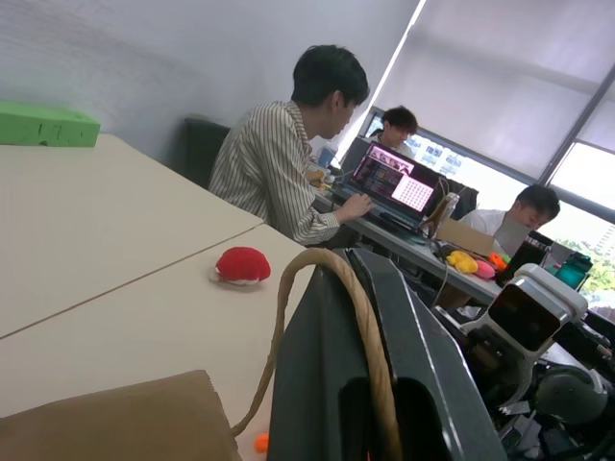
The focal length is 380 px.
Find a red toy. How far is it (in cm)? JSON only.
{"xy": [241, 264], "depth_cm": 49.4}
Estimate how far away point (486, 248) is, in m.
1.308
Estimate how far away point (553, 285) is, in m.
0.260
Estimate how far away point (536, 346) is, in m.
0.258
